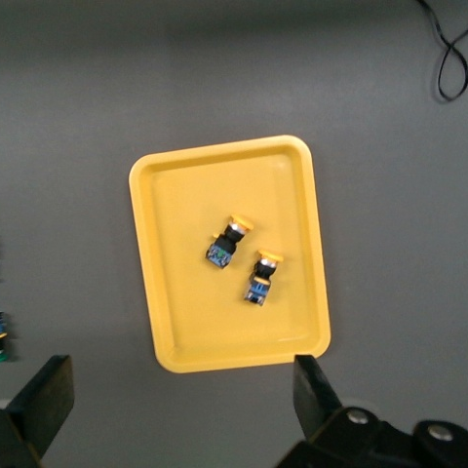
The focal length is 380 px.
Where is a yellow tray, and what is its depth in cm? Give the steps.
Location: (185, 190)
Opposite edges: (217, 146), (244, 365)
Span in the image = √((244 - 217)² + (365 - 146)²) = 221 px
Physical span ≈ 32.8 cm
Distance from the camera = focal length · physical span / span in the image = 380 · 32.8 / 221 = 56.4 cm
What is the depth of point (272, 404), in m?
0.601
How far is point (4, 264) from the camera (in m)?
0.612
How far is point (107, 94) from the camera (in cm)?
57.4
